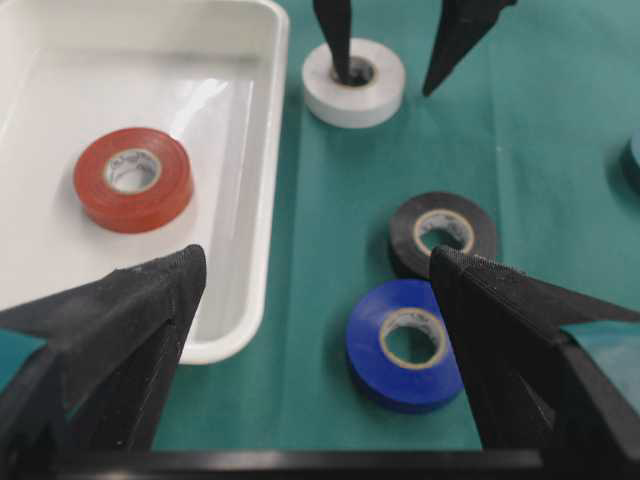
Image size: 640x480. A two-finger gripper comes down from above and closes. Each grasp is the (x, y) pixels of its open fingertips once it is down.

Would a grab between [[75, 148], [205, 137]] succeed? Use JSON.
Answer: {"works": false, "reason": "slips"}

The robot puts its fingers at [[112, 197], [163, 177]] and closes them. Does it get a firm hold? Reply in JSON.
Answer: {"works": false, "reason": "too_narrow"}

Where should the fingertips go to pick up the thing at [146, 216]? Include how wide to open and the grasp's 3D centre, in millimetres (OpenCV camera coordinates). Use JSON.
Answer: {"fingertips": [[70, 207], [202, 167]], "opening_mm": 90, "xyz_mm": [-115, -32, 424]}

